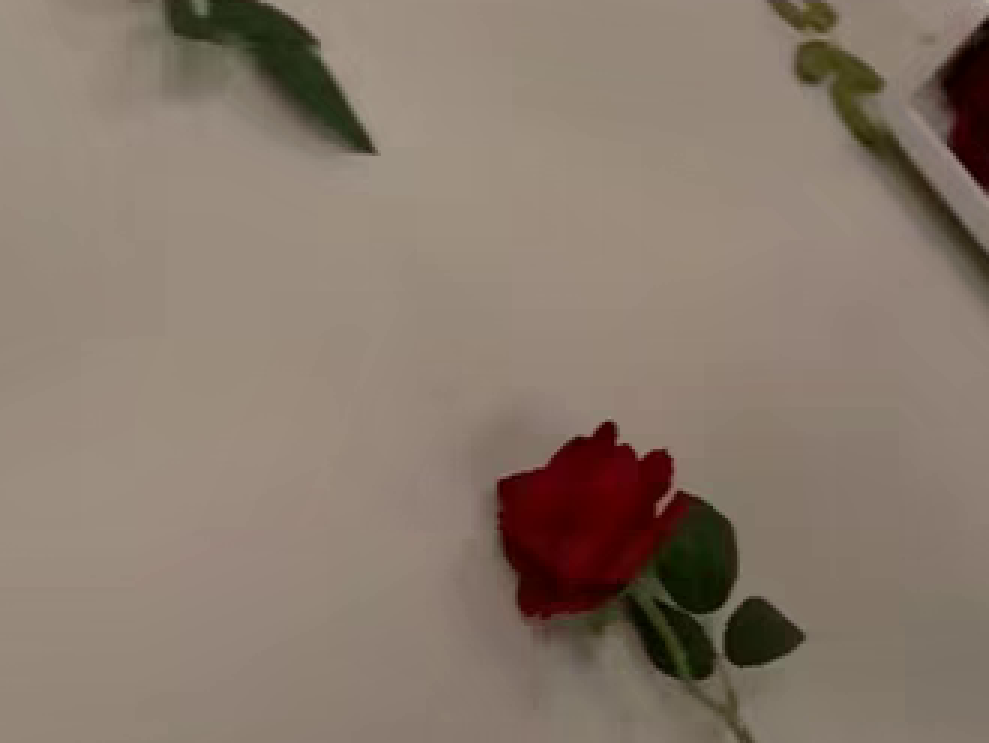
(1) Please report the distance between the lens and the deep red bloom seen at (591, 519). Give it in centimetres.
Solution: Roughly 49.5 cm.
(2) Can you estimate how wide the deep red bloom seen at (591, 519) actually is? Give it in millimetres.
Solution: It measures about 81 mm.
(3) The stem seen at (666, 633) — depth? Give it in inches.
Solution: 21.5 in, roughly.
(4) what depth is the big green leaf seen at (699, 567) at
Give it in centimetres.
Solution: About 55.5 cm from the camera.
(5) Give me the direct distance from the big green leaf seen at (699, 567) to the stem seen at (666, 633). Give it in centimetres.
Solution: Best guess: 3.6 cm.
